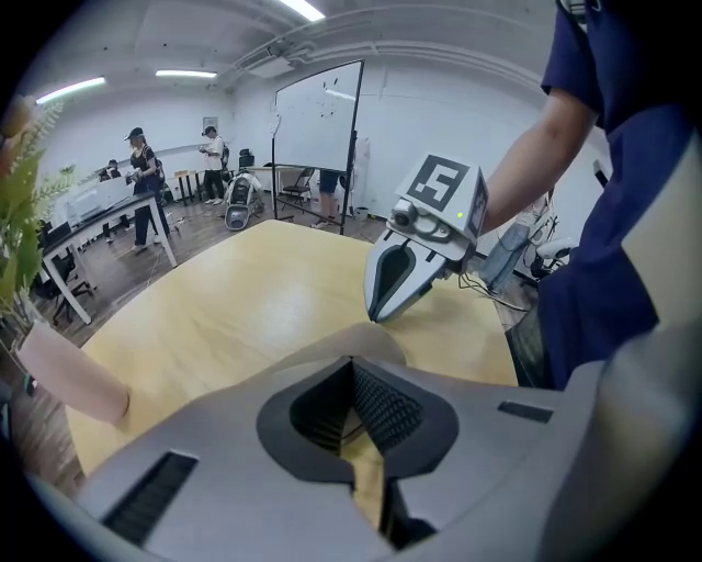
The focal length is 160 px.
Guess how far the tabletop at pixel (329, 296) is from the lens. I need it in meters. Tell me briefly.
Looks like 0.246 m.
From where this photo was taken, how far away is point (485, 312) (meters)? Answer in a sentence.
I'd say 0.257 m.
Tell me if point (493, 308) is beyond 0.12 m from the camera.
yes
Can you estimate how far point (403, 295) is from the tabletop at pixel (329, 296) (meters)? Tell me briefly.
Straight line: 0.114 m.
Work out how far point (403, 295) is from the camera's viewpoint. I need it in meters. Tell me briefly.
About 0.174 m from the camera.
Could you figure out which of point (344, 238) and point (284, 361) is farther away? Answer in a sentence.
Point (344, 238) sits farther back.
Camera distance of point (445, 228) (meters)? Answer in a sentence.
It's roughly 0.154 m from the lens.
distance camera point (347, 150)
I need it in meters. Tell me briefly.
Approximately 1.111 m.
